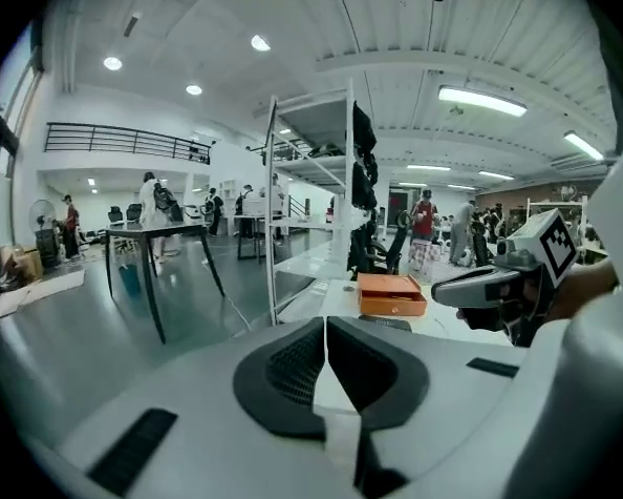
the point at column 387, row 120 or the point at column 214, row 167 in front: the point at column 387, row 120
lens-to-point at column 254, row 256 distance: 2.76 m
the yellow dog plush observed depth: no yellow dog plush in this image
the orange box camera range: 0.60 m
